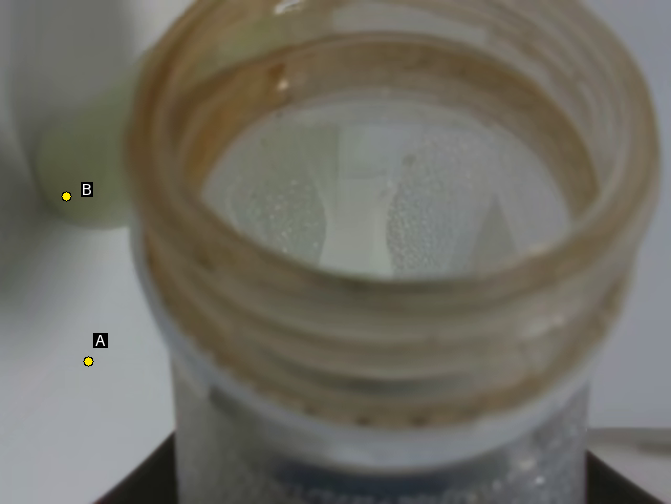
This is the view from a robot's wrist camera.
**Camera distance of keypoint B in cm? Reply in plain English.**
Estimated at 23.1 cm.

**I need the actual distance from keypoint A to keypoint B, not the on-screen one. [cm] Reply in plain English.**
It's about 7.5 cm.

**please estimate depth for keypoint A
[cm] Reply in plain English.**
Roughly 24.0 cm from the viewpoint.

